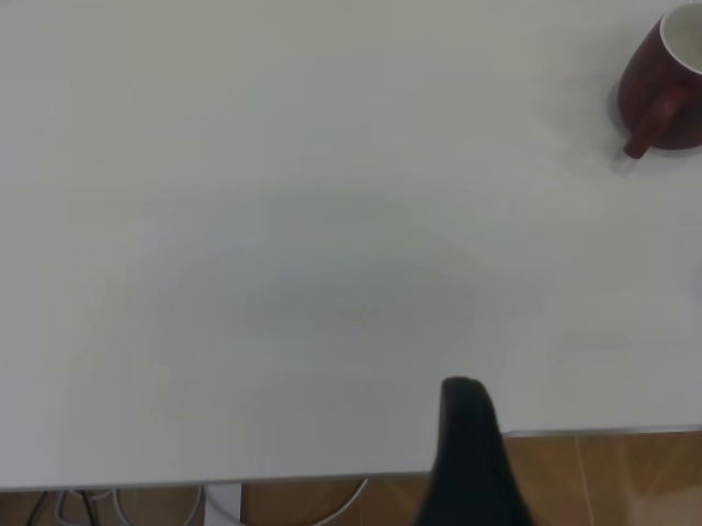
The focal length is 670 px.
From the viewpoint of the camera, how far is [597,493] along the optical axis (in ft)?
3.77

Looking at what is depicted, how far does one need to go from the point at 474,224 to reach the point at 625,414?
0.17m

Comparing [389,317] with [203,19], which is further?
[203,19]

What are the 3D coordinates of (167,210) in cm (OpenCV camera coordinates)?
(-14.9, -4.7, 52.6)

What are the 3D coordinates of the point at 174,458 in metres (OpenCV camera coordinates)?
(-0.122, 0.125, 0.448)

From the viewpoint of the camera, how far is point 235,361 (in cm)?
47.6

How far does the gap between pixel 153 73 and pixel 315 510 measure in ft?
2.61

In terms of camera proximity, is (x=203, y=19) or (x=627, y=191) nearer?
(x=627, y=191)

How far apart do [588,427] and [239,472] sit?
23.6cm

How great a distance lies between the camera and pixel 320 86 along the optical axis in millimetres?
579

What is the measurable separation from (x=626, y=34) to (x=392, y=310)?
0.34 meters

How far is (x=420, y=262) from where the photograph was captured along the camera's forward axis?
1.671ft

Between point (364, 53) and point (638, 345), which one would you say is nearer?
point (638, 345)

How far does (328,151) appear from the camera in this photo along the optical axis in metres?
0.55

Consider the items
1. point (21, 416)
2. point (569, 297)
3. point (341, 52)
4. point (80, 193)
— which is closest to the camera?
point (21, 416)

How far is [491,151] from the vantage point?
0.55 meters

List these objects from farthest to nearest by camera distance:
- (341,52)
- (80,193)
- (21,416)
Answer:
(341,52) > (80,193) > (21,416)

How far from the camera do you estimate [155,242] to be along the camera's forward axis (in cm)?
51.4

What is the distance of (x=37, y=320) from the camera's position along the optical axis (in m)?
0.49

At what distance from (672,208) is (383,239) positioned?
0.23 metres

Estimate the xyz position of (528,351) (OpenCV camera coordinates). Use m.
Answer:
(0.121, 0.057, 0.481)

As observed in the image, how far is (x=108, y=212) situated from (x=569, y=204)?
361 millimetres

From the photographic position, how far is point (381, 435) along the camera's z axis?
0.46 m
